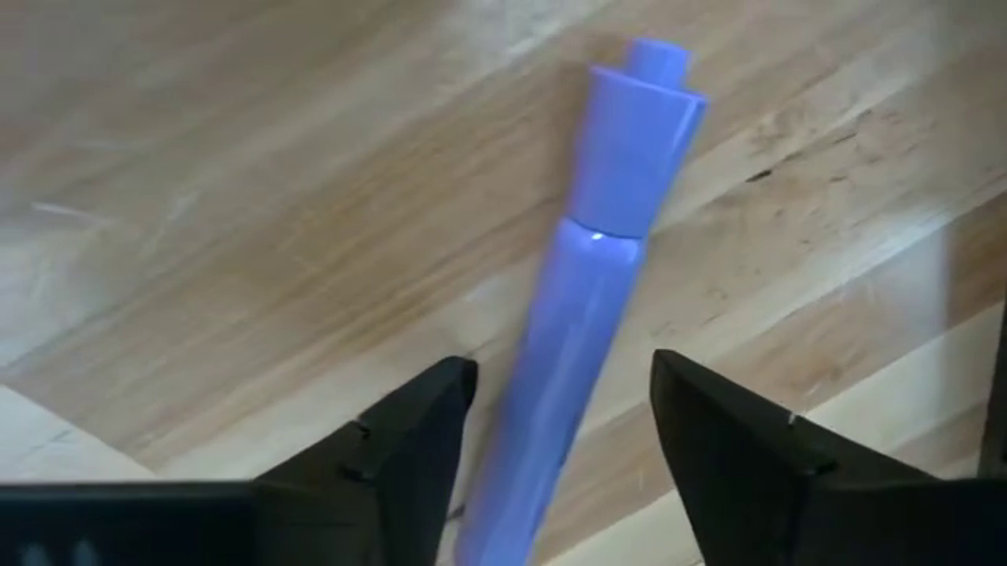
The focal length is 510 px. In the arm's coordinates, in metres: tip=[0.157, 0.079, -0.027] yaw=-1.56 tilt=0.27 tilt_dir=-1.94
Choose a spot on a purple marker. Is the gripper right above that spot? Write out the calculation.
Purple marker: at (645, 115)
Where the gripper would land: (563, 370)
Error right in the image ≈ 0.009 m
Error up in the image ≈ 0.053 m
Image right, in the arm's axes = (cos(yaw), sin(yaw)) = (cos(-1.56), sin(-1.56)) = (0.011, -1.000)
Image up, in the arm's axes = (-sin(yaw), cos(yaw)) = (1.000, 0.011)
Move = error right · image right + error up · image up = 0.009 · (0.011, -1.000) + 0.053 · (1.000, 0.011) = (0.053, -0.008) m
Target = tip + move = (0.157, 0.079) + (0.053, -0.008) = (0.210, 0.071) m
Distance to move = √(0.053² + (-0.008)²) = 0.054 m
Lined up (within 0.02 m)? 0.054 ≥ 0.02, so no
